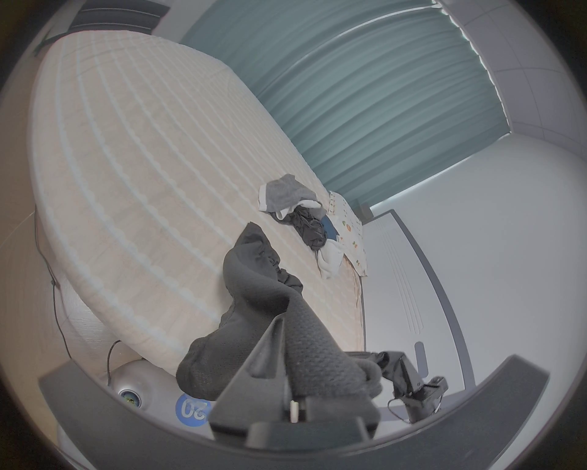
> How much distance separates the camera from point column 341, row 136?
55.0 in
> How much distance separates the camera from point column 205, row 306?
9.5 in
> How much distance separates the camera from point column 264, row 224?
18.7 in
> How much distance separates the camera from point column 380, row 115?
46.5 in
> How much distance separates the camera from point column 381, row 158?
55.5 in
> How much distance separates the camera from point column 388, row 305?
27.9 in
